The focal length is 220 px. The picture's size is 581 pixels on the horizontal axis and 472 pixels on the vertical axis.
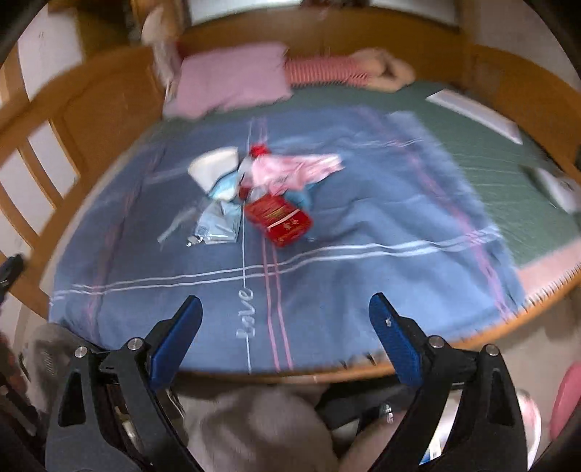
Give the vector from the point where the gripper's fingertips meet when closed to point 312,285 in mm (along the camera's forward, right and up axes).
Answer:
(136, 28, -24)

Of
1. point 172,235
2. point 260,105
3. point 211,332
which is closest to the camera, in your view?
point 211,332

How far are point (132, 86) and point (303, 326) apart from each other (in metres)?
1.075

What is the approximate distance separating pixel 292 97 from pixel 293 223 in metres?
0.716

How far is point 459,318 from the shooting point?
0.212 m

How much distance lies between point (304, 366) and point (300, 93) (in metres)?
0.938

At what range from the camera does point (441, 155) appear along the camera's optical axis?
42.0 centimetres

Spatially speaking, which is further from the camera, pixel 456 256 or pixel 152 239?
pixel 152 239

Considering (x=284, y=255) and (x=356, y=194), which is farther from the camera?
(x=356, y=194)

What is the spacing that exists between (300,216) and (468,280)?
0.263 meters

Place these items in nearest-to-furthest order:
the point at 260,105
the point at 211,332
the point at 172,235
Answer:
the point at 211,332, the point at 172,235, the point at 260,105

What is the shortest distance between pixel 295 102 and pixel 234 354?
795mm

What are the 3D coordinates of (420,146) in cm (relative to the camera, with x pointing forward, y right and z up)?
(44.8, 32.4, 21.9)

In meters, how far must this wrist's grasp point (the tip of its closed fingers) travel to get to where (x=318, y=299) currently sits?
0.135

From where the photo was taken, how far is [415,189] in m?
0.353

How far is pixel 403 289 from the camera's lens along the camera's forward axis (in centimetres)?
24.8

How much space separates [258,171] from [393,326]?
30.4cm

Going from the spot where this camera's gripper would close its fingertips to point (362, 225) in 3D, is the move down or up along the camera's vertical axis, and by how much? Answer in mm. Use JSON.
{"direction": "up", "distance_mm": 52}

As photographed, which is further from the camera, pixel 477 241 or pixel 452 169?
pixel 452 169

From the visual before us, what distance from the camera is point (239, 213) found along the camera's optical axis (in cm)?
35.9

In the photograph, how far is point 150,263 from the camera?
1.065ft

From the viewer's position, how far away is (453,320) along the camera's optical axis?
0.697 feet

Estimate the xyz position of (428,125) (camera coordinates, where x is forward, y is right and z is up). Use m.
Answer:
(0.535, 0.436, 0.344)

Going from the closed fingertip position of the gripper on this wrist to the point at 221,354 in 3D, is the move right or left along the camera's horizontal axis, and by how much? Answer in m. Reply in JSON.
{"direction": "left", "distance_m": 0.079}

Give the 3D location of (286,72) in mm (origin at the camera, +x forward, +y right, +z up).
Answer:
(839, -9, 756)

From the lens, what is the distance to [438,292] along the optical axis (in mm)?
237

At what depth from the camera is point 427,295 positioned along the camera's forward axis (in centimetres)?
23.8
